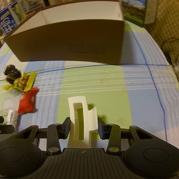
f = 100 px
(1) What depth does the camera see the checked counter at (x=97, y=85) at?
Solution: 22.6 centimetres
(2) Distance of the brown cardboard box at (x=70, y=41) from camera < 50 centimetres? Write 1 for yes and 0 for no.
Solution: 1
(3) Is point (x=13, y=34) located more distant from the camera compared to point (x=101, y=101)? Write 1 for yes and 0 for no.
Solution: 1
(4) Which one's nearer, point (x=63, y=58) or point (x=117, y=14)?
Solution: point (x=63, y=58)
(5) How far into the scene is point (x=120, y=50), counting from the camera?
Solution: 20.7 centimetres
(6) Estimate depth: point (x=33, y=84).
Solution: 25.2 centimetres
